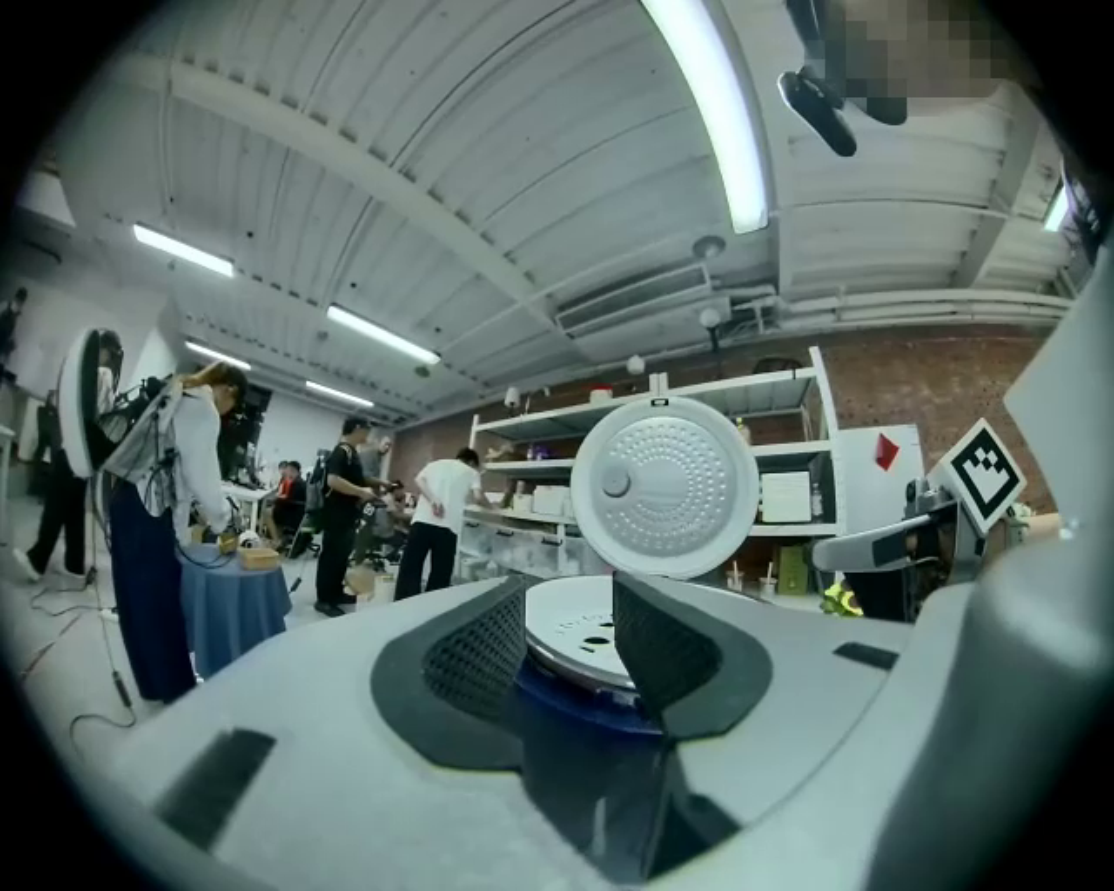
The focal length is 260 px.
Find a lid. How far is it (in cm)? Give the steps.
Position in the image: (664, 474)
Opposite edges: (571, 489), (758, 489)
Span in the image = 758 - 571 = 187 px
True span ≈ 26.3 cm
Distance from the camera = focal length * true span / span in the image = 260 * 26.3 / 187 = 36.6 cm
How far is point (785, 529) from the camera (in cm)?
105.8
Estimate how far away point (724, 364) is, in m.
2.004
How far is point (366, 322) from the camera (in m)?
1.871
